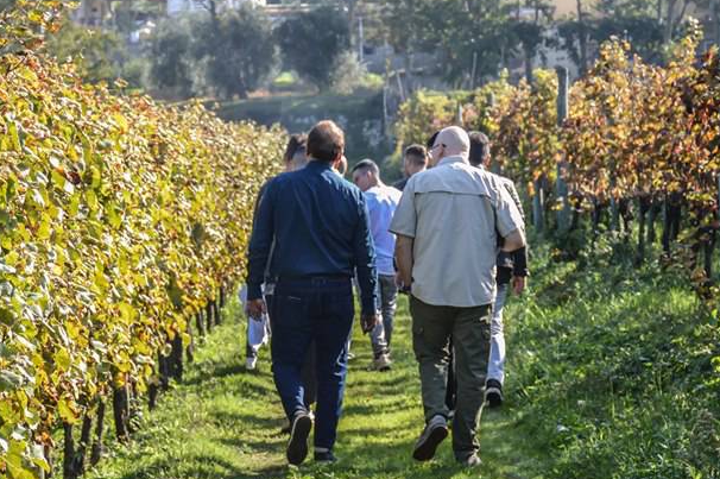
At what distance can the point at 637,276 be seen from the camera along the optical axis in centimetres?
3090

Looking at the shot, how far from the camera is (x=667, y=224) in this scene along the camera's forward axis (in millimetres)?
33307

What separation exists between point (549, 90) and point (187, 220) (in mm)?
26258

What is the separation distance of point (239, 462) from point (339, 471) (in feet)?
4.64

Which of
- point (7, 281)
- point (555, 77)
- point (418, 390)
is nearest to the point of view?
point (7, 281)

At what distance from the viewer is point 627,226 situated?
37.5m

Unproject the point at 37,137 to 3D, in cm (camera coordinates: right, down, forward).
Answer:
(-144, -46, 1355)

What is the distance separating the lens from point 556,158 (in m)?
44.1

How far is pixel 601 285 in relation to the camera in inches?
1219

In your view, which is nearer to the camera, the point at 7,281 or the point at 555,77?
the point at 7,281

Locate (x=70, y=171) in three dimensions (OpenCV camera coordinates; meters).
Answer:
(-1.46, -0.34, 15.29)

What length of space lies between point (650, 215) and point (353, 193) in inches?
696

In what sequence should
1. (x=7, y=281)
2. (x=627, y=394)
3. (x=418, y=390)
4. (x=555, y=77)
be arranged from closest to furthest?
1. (x=7, y=281)
2. (x=627, y=394)
3. (x=418, y=390)
4. (x=555, y=77)

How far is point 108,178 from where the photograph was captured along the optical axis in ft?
55.6

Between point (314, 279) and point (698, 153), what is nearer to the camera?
point (314, 279)

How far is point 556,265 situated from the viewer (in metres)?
39.4

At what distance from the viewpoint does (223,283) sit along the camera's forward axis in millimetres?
35969

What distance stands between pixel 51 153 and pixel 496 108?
4503cm

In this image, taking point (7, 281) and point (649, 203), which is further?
point (649, 203)

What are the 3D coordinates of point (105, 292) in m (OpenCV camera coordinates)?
(-1.37, 0.29, 16.28)

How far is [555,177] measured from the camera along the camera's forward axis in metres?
48.3

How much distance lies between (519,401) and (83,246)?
752 cm

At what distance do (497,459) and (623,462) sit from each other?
2.51 meters
